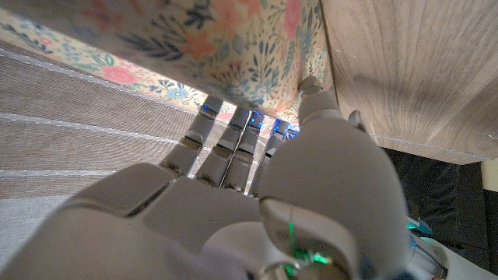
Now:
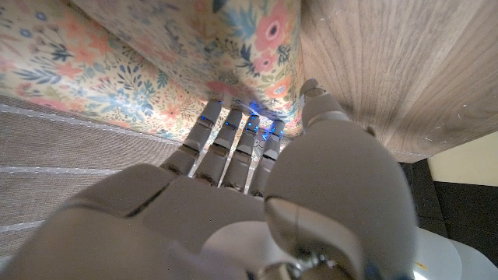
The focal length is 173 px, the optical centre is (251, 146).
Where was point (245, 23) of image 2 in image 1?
out of view
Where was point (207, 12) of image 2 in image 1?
out of view
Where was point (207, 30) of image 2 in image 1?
out of view
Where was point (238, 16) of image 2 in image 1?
out of view
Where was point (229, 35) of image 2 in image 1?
out of view
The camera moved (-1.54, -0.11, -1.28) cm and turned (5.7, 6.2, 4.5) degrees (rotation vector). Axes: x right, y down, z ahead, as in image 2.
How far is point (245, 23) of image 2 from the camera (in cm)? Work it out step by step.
In image 1: out of view, so can't triangulate
Depth by eye ≈ 6.1 cm
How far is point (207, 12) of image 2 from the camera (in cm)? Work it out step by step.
In image 1: out of view, so can't triangulate
Depth by eye ≈ 5.8 cm
